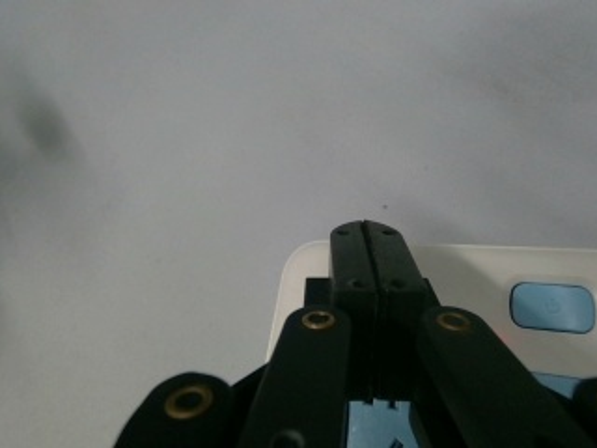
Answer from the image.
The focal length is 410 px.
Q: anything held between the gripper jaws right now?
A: No, the jaws look closed with nothing visible between them.
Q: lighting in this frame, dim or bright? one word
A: Dim
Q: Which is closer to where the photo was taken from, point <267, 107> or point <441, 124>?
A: point <441, 124>
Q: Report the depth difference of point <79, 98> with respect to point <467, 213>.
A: 12.6 cm
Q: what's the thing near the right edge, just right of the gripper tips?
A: It's a blue rounded-rectangle button with a faint power symbol, set in a white casing.
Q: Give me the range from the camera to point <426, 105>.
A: 16.3 cm
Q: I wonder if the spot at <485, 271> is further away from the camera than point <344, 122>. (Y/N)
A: N
